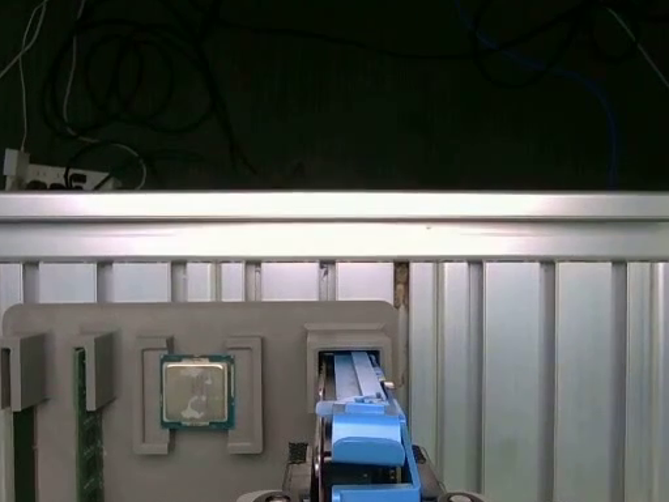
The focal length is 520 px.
Measured from the camera, the farther of the disk at <367, 462> and the processor chip at <196, 388> is the processor chip.
The grey tray at <271, 324> sits 26.8 centimeters from the camera.
From where the picture was taken, pixel <395, 118> is about 111.3 centimeters away.
Between pixel <640, 198> and pixel <188, 103>, the one that lies farther from the camera is pixel <188, 103>.
Between pixel <20, 162> and pixel <452, 421>, the greater distance from the camera belongs to pixel <20, 162>.
Pixel <465, 35> sits 111.7 centimeters from the camera.
